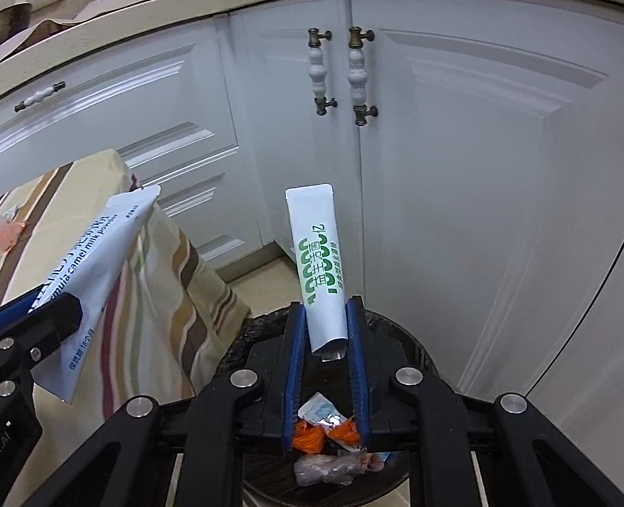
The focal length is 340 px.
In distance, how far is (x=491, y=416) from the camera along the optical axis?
0.215 feet

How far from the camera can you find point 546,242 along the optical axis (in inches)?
10.20

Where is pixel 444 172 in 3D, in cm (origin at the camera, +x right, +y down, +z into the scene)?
(14.0, -8.4, 33.5)

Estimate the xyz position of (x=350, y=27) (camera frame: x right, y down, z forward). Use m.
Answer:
(0.044, -0.266, 0.338)

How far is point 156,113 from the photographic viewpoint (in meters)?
0.624

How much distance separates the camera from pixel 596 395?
0.828 feet

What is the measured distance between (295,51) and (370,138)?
192mm

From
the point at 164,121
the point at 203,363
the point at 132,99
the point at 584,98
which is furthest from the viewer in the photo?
the point at 164,121

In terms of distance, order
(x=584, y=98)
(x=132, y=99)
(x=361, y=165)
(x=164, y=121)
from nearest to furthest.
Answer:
(x=584, y=98) → (x=361, y=165) → (x=132, y=99) → (x=164, y=121)

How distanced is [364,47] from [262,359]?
0.367 meters

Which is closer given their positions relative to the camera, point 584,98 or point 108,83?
point 584,98

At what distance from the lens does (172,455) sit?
6.6 cm

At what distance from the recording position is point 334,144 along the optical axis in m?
0.489

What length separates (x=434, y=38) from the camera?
0.256 m

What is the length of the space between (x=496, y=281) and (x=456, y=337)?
14.1 cm

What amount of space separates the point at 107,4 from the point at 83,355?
2.662ft

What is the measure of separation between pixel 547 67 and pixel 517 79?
31 mm

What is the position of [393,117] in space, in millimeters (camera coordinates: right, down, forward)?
(92, -154, 360)

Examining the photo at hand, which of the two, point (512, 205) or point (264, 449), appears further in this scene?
point (512, 205)

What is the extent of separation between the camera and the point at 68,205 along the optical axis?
0.308 m

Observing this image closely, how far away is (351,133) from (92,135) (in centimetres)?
52.6

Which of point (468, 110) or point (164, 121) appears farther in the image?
point (164, 121)

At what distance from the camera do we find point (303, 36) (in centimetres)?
41.5
